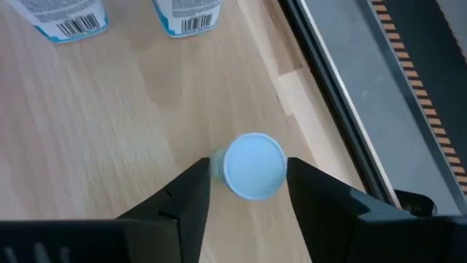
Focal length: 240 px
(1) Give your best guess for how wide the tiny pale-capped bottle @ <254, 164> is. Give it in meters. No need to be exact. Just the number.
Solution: 0.03
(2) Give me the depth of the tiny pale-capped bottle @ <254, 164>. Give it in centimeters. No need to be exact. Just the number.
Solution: 10
